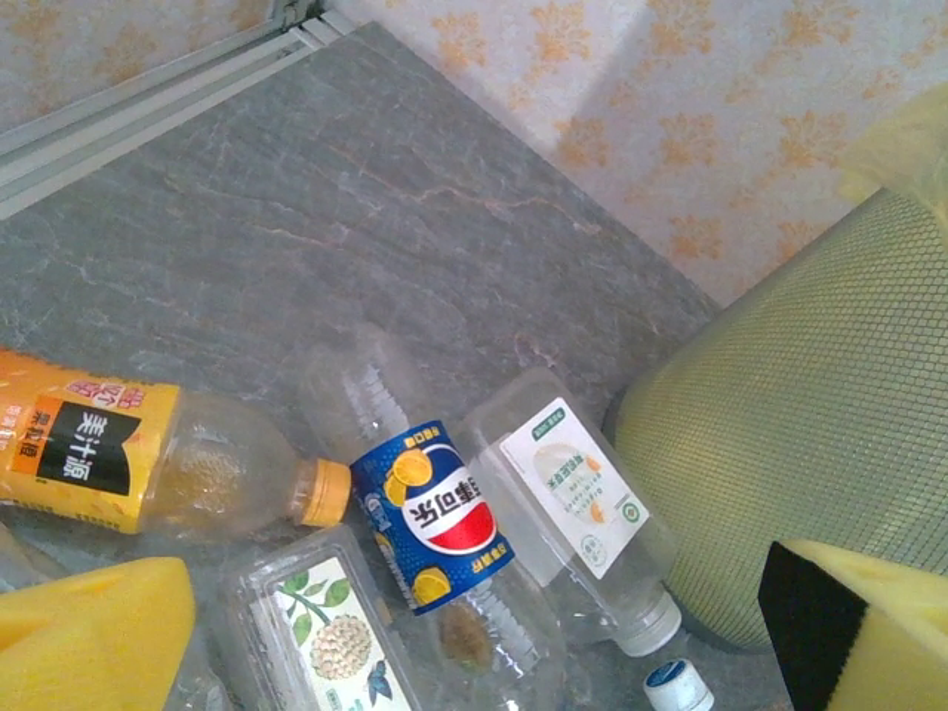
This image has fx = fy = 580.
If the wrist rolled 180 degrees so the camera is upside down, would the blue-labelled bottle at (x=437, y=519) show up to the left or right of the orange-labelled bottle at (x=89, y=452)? Left.
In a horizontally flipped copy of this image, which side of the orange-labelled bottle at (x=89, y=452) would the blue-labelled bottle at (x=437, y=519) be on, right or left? Left.
